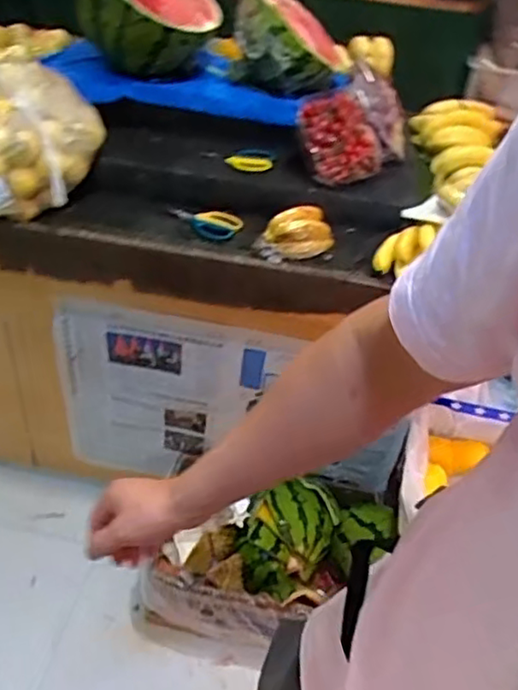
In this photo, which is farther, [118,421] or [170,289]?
[118,421]

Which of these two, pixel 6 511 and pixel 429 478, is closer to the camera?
pixel 429 478

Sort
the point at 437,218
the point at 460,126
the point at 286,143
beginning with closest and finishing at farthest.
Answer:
the point at 437,218 → the point at 286,143 → the point at 460,126

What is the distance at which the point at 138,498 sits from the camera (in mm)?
564

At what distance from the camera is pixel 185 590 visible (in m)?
1.25

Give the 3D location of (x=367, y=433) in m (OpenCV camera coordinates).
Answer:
(0.084, 0.069, 0.491)

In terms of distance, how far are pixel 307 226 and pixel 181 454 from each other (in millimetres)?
693

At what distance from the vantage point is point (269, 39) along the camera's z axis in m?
1.11

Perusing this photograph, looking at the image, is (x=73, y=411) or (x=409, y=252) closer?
(x=409, y=252)

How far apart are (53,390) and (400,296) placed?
51.40 inches

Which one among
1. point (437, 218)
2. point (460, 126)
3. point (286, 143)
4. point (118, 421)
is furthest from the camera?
point (118, 421)

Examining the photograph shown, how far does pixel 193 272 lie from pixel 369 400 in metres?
0.63

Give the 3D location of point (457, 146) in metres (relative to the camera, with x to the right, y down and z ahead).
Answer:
(0.395, -0.397, 1.275)

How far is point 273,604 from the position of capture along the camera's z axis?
1246 mm

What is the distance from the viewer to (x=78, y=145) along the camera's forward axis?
1076 millimetres

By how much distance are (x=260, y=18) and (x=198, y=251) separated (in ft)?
1.45

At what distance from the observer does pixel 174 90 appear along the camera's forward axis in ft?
4.03

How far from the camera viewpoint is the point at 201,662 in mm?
1376

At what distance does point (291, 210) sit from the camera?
1054 mm

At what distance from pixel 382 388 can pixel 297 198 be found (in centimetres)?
70.6

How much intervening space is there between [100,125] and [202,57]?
0.28 meters

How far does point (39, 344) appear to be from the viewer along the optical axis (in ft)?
4.71

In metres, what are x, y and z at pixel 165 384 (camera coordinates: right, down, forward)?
(-0.209, 0.088, 1.386)
